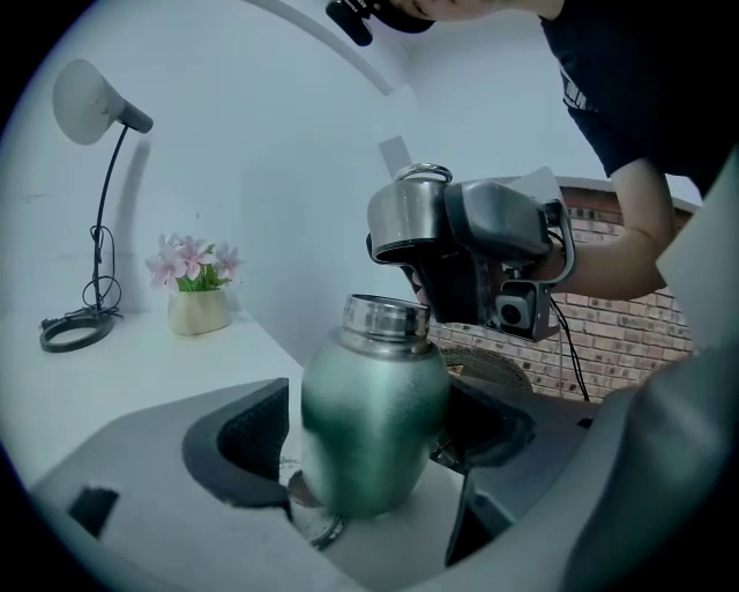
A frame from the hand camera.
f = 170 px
(1) Let me check the distance from the green metal bottle @ (372,422) to the steel lid @ (407,220). Measure in centimetres.
Solution: 9.0 cm
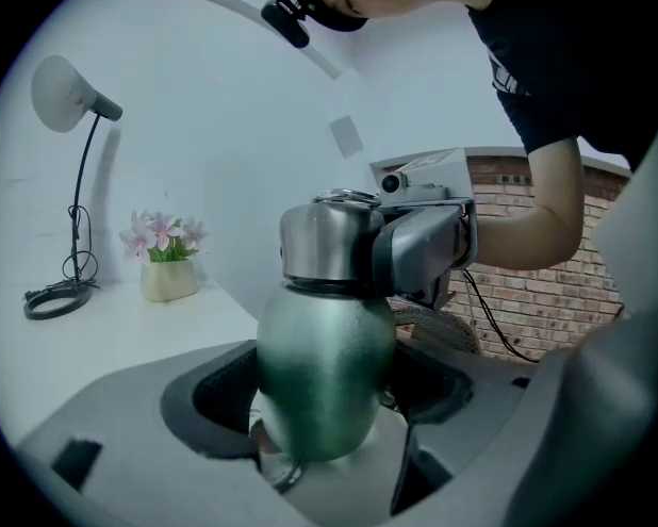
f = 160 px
(2) Let me check the distance from point (387,360) to the green bottle @ (325,375). Measure in centimetres.
Solution: 3.5 cm
